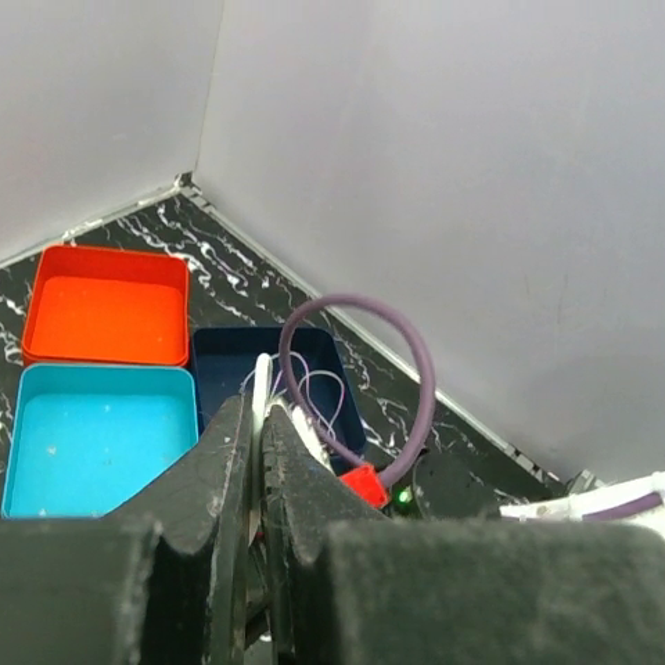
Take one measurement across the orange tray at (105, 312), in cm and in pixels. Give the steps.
Actual size ≈ 19.8 cm
Edges: (31, 305), (186, 305)
Size in pixels = 186 - 31 = 155 px
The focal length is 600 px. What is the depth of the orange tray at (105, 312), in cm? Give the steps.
Depth = focal length · actual size / size in pixels = 600 · 19.8 / 155 = 76.6 cm
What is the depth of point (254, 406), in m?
0.133
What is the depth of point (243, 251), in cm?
91.9
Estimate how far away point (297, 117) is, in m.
0.815
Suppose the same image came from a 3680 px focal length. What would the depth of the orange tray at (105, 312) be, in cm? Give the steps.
Depth = focal length · actual size / size in pixels = 3680 · 19.8 / 155 = 470.1 cm
